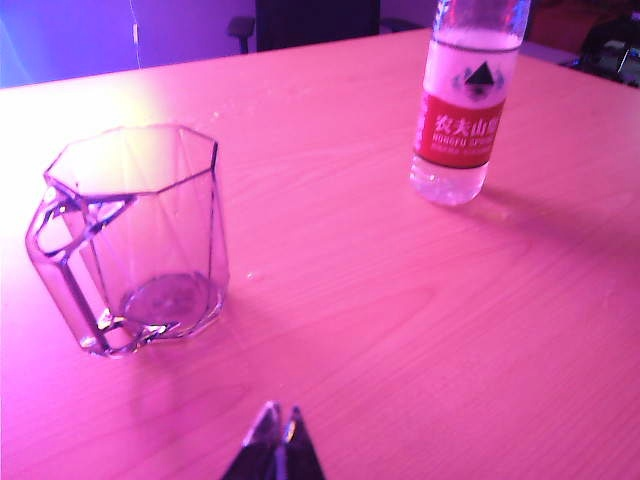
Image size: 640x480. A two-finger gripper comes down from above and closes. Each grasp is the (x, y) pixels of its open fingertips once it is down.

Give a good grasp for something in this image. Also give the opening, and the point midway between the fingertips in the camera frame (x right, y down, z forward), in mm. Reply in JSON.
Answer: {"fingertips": [[25, 256], [230, 228]], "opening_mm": 90, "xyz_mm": [-91, 0, 213]}

